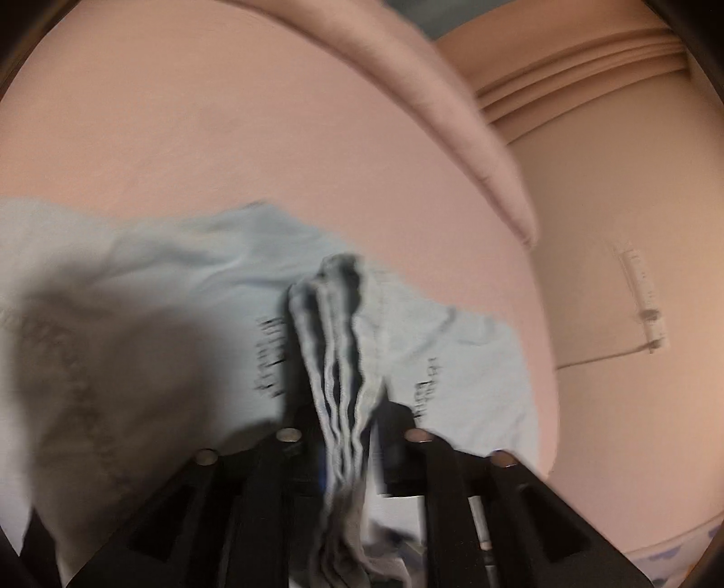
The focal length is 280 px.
Query: What is the depth value of pixel column 341, row 373?
Result: Approximately 109 mm.
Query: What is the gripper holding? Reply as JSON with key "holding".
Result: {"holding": "bunched folds of pale blue-grey cloth"}
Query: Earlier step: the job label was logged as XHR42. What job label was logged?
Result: XHR42
Query: i need the depth for the spot at column 430, row 91
Result: Approximately 313 mm.
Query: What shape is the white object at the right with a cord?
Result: Long, narrow strip
Query: I want to know how far pixel column 392, row 265 is from the camera.
Result: Approximately 204 mm.
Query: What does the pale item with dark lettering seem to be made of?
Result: It seems to be made of soft fabric.
